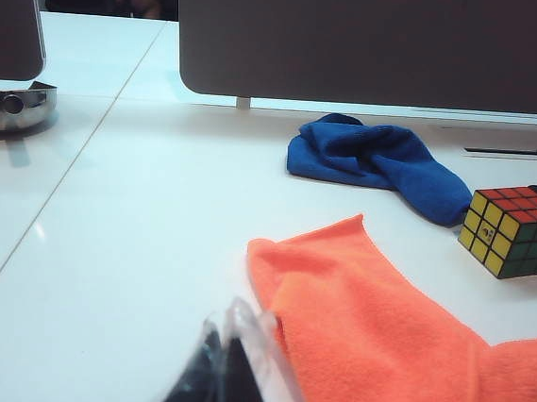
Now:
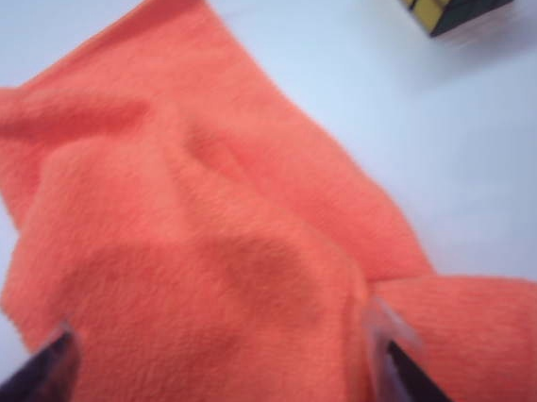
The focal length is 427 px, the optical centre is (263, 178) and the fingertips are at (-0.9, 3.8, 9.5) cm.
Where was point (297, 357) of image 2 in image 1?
[437, 366]
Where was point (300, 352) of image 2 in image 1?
[438, 367]
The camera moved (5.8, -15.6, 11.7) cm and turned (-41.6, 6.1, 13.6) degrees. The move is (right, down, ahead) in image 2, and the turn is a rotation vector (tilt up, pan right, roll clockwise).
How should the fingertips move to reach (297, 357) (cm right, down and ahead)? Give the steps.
Match in image 1: (437, 366)
Lens distortion: small
With the camera's turn undone = (437, 366) rotated by (41.6, -6.1, -13.6) degrees = (383, 3)
Shift in y = 3 − 357 = -354 px
Pixels from centre = 3 − 178 = -175 px
Depth = (focal length × move down − pixels from centre × move ahead) ÷ shift = (427 × (-15.6) − (-175) × 11.7) ÷ (-354) = (-6661.2 − (-2047.5)) ÷ (-354) = -4613.7 ÷ (-354) = 13.0 cm
Right of the camera = (x − centre x) × depth ÷ focal length = (297 − 263) × 13.0 ÷ 427 = 1.0 cm
Down from the camera = (y − centre y) × depth ÷ focal length = (357 − 178) × 13.0 ÷ 427 = 5.4 cm
Offset = (right, down, depth) − fingertips = (1.0, 5.4, 13.0) − (-0.9, 3.8, 9.5) = (1.9, 1.6, 3.5) cm
Would the fingertips close on that exact spot? no
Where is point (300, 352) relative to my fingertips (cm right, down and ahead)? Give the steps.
Match in image 1: (438, 367)
Lens distortion: small
With the camera's turn undone = (438, 367) rotated by (41.6, -6.1, -13.6) degrees = (384, 3)
Shift in y = 3 − 352 = -349 px
Pixels from centre = 3 − 178 = -175 px
Depth = (focal length × move down − pixels from centre × move ahead) ÷ shift = (427 × (-15.6) − (-175) × 11.7) ÷ (-349) = (-6661.2 − (-2047.5)) ÷ (-349) = -4613.7 ÷ (-349) = 13.2 cm
Right of the camera = (x − centre x) × depth ÷ focal length = (300 − 263) × 13.2 ÷ 427 = 1.1 cm
Down from the camera = (y − centre y) × depth ÷ focal length = (352 − 178) × 13.2 ÷ 427 = 5.4 cm
Offset = (right, down, depth) − fingertips = (1.1, 5.4, 13.2) − (-0.9, 3.8, 9.5) = (2.0, 1.6, 3.7) cm
Would the fingertips close on that exact spot? no
